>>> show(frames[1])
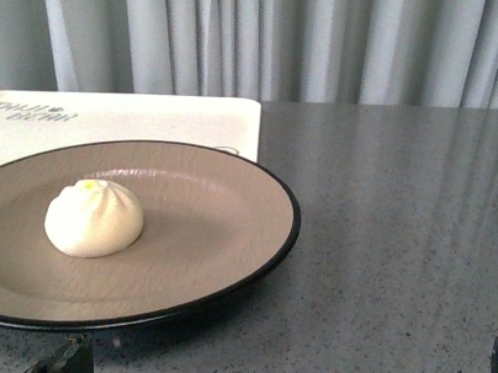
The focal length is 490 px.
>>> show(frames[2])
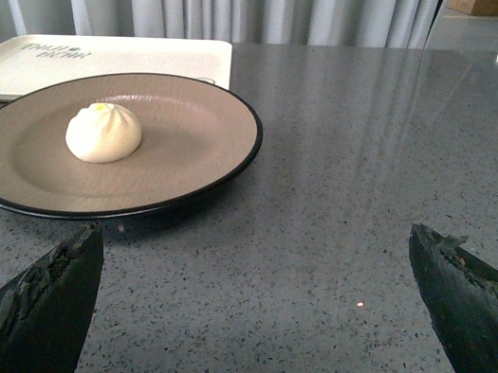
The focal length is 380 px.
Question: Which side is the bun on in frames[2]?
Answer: left

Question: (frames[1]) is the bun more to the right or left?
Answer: left

